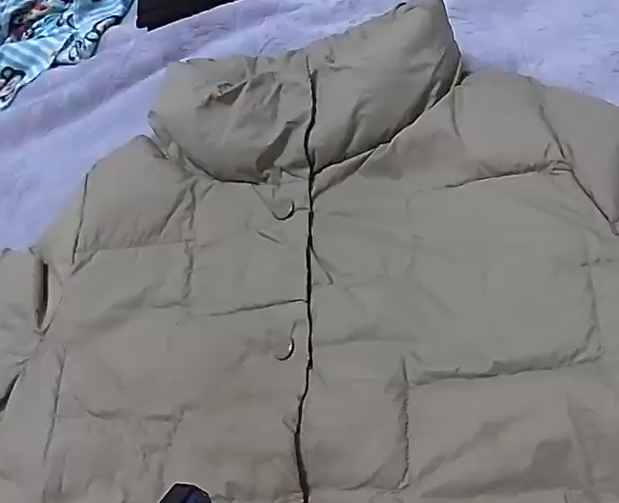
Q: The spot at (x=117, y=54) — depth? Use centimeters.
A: ~57.3 centimeters
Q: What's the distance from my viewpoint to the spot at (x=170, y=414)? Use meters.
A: ~0.320 meters
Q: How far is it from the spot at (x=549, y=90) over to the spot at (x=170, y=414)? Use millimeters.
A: ~322 millimeters
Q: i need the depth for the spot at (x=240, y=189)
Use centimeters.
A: ~39.4 centimeters
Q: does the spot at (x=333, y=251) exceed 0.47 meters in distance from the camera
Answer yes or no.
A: no
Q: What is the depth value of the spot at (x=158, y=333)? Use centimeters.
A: ~35.6 centimeters
